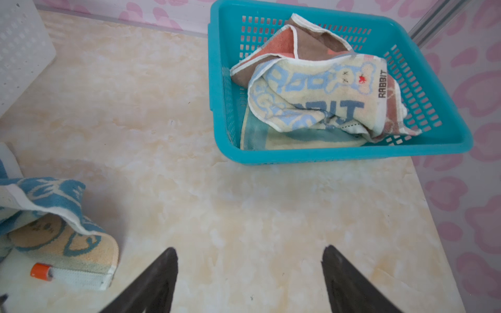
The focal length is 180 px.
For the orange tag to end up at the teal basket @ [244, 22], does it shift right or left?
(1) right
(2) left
(1) right
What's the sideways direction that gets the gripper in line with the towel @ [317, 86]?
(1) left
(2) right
(2) right
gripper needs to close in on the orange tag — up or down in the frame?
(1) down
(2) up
(1) down
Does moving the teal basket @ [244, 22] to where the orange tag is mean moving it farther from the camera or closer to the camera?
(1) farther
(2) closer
(2) closer
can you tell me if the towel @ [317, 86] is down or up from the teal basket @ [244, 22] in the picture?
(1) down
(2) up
(1) down
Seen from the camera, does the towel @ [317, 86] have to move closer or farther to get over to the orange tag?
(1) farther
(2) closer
(2) closer
